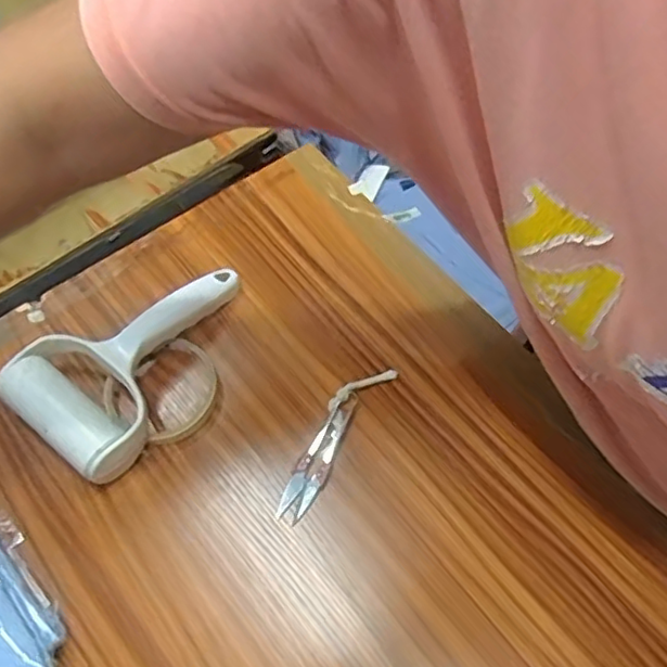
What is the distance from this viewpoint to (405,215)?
1.988ft

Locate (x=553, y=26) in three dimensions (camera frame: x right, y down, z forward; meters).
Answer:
(0.072, -0.100, 0.212)

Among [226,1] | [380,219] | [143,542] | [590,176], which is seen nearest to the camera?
[590,176]

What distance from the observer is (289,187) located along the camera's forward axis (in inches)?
24.56

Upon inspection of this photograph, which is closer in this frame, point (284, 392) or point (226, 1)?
point (226, 1)

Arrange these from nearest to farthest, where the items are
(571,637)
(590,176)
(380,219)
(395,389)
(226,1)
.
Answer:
(590,176), (226,1), (571,637), (395,389), (380,219)

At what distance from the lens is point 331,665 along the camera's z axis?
1.360ft

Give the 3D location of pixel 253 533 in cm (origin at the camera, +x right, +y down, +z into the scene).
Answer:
(-5.6, 14.1, 46.0)

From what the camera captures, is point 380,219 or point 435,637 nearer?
point 435,637

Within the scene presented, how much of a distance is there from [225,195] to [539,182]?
41.5cm

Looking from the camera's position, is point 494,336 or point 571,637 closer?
point 571,637

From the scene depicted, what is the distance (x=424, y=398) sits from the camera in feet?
1.66

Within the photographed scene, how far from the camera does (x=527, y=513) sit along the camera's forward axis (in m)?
0.46

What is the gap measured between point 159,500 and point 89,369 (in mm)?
128

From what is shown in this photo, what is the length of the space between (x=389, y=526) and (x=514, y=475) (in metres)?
0.10

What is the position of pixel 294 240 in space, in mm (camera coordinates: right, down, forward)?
(-35, -84, 594)

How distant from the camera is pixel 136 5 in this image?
10.59 inches

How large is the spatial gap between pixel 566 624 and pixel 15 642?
342 millimetres

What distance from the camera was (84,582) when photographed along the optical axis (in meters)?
0.44

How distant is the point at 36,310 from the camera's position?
56.0 centimetres

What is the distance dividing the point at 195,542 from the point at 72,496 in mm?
98

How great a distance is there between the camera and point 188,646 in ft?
1.39

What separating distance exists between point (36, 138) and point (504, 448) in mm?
363
